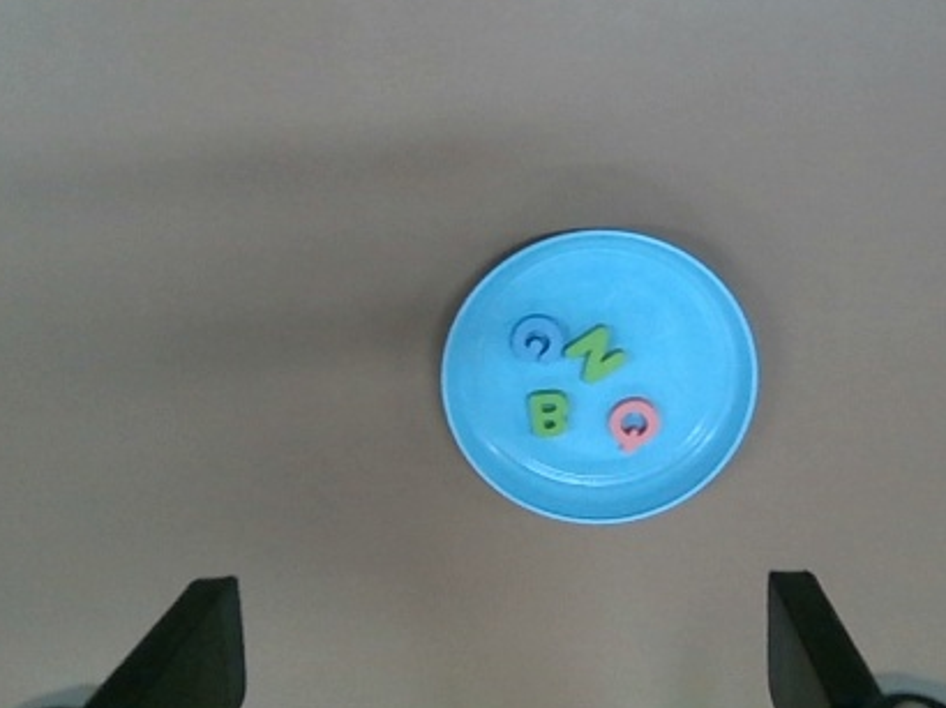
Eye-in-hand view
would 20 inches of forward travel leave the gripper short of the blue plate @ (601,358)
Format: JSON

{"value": false}

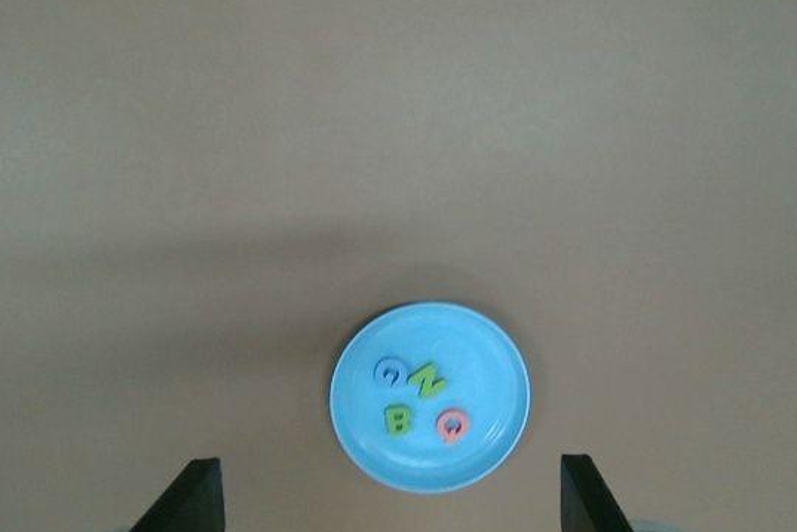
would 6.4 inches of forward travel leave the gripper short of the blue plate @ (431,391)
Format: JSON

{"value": true}

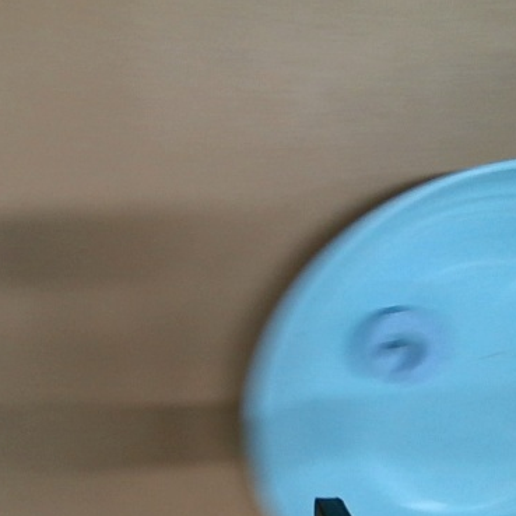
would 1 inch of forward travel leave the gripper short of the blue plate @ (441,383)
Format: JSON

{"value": true}

